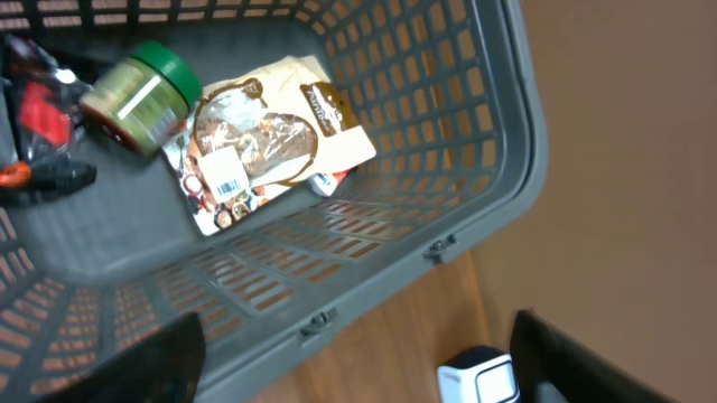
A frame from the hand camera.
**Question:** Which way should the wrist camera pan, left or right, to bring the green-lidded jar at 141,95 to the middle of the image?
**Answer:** left

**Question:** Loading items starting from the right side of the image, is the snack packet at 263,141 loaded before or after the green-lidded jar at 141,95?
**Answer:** before

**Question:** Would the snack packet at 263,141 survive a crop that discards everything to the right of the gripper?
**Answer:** yes

